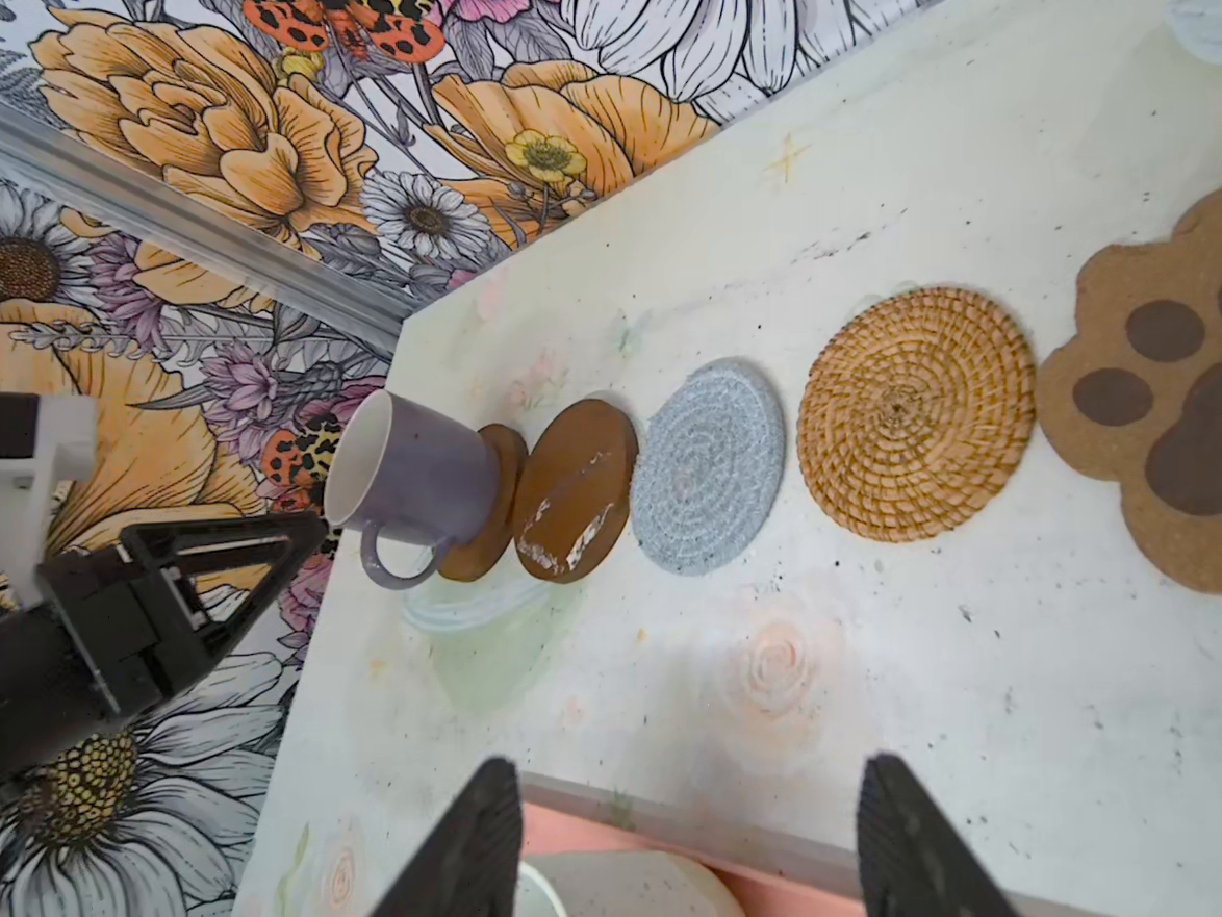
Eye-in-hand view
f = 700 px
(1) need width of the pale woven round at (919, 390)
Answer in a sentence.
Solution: From the image, the width of the pale woven round at (919, 390) is estimated at 10.3 cm.
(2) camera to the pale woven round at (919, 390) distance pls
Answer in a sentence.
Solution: The distance between the lens and the pale woven round at (919, 390) is 29.7 cm.
